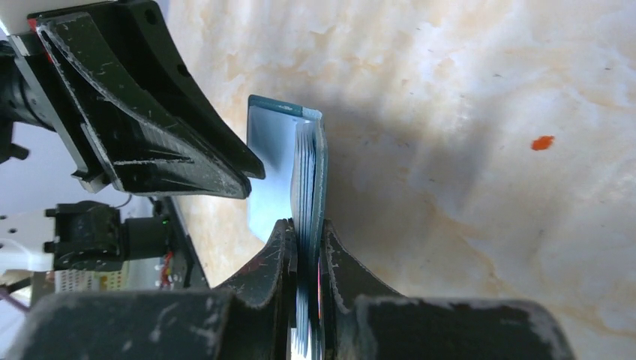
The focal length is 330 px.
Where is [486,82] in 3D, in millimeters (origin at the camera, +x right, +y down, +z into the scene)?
(69, -41, 132)

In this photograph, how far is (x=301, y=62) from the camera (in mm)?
236

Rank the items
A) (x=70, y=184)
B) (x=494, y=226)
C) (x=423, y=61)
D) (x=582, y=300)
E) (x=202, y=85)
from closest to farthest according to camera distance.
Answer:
(x=582, y=300)
(x=494, y=226)
(x=423, y=61)
(x=202, y=85)
(x=70, y=184)

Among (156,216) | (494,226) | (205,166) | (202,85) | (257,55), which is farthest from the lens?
(156,216)

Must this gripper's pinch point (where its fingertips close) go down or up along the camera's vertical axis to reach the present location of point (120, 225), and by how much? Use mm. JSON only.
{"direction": "down", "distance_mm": 41}

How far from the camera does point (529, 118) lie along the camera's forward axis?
11.9 cm

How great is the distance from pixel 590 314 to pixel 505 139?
6.6cm

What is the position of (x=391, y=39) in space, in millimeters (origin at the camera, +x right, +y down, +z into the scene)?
(39, -75, 170)

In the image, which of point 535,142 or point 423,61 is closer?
point 535,142

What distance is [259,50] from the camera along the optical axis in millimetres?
287

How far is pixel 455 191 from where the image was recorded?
0.468ft

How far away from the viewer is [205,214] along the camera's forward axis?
40.3cm

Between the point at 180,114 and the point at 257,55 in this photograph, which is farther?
the point at 257,55

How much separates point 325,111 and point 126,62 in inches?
4.82

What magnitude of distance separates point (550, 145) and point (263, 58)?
232 mm

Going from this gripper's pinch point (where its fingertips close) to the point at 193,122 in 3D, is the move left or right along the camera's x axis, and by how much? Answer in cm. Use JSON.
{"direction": "left", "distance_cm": 7.2}

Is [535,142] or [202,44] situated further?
[202,44]

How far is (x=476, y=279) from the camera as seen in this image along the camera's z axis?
135 mm

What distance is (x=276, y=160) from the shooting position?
19.6 cm

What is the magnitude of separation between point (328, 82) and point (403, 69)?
0.06 meters

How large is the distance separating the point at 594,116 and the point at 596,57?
0.02 metres

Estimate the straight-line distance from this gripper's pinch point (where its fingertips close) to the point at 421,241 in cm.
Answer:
5.5

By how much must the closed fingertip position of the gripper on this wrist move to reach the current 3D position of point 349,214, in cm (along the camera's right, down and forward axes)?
(2.3, -0.1, 4.7)

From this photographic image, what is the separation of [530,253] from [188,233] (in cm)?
43.4

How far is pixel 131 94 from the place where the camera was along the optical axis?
0.550 ft

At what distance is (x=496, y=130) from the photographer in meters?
0.13

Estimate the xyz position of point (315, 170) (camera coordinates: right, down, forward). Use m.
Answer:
(-0.001, -0.004, 0.109)
